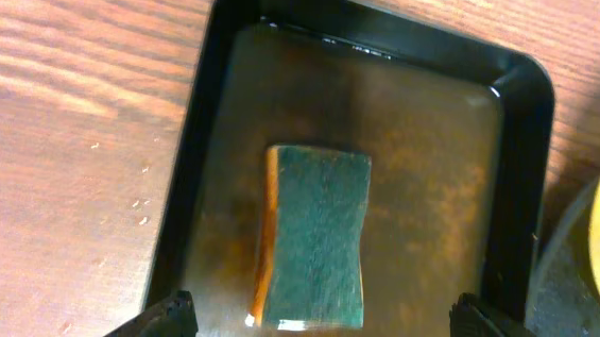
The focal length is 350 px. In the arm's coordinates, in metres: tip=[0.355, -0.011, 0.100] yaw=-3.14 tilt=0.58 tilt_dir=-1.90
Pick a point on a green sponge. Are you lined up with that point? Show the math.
Green sponge: at (308, 282)
Going straight down, the gripper lands at: (291, 272)
Error right in the picture ≈ 0.008 m
Error up in the picture ≈ -0.005 m
Picture right, in the arm's axes = (cos(yaw), sin(yaw)) = (cos(-3.14), sin(-3.14)) = (-1.000, -0.002)
Picture up, in the arm's axes = (-sin(yaw), cos(yaw)) = (0.002, -1.000)
Move = error right * picture right + error up * picture up = 0.008 * (-1.000, -0.002) + (-0.005) * (0.002, -1.000) = (-0.008, 0.005) m
Goal = tip + move = (0.355, -0.011) + (-0.008, 0.005) = (0.347, -0.006) m
Distance to move = sqrt((-0.008)^2 + 0.005^2) = 0.009 m
Lined up (within 0.02 m)? 0.009 < 0.02, so yes
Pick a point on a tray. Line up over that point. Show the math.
Tray: at (325, 72)
Going straight down, the gripper lands at: (291, 272)
Error right in the picture ≈ 0.021 m
Error up in the picture ≈ 0.111 m
Picture right, in the arm's axes = (cos(yaw), sin(yaw)) = (cos(-3.14), sin(-3.14)) = (-1.000, -0.002)
Picture up, in the arm's axes = (-sin(yaw), cos(yaw)) = (0.002, -1.000)
Move = error right * picture right + error up * picture up = 0.021 * (-1.000, -0.002) + 0.111 * (0.002, -1.000) = (-0.021, -0.111) m
Goal = tip + move = (0.355, -0.011) + (-0.021, -0.111) = (0.334, -0.122) m
Distance to move = sqrt((-0.021)^2 + (-0.111)^2) = 0.113 m
Lined up before moving (within 0.02 m)? 0.113 >= 0.02, so no
